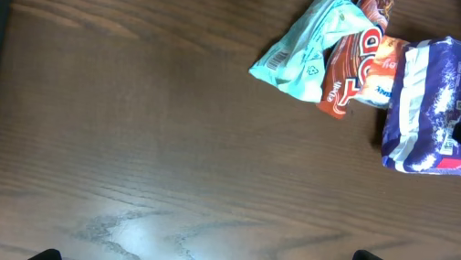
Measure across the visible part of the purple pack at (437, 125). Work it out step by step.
Actual size ≈ 13.9 cm
Opposite edges: (437, 173), (439, 39)
Size in the image = √((439 - 437)² + (173 - 39)²) = 134 px
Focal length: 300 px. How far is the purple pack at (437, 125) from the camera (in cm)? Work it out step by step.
Distance = focal length · actual size / size in the image = 300 · 13.9 / 134 = 31.1 cm
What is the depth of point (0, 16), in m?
0.294
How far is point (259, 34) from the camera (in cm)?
33.5
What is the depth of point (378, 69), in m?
0.318
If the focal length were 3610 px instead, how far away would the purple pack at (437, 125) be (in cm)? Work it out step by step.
Distance = focal length · actual size / size in the image = 3610 · 13.9 / 134 = 374.5 cm
